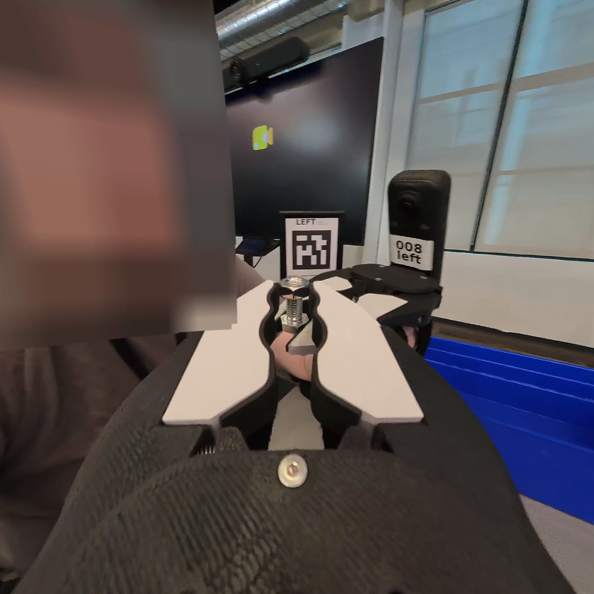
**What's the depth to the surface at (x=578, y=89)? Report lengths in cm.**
Roughly 186.5cm

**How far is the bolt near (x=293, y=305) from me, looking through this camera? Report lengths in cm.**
Roughly 14.7cm

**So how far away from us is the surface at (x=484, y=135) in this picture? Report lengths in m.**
Roughly 2.203m

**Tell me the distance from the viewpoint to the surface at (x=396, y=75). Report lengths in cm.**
Roughly 235.8cm

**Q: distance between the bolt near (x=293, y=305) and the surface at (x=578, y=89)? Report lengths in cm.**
Roughly 313.7cm

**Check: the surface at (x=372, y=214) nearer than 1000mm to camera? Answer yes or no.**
No

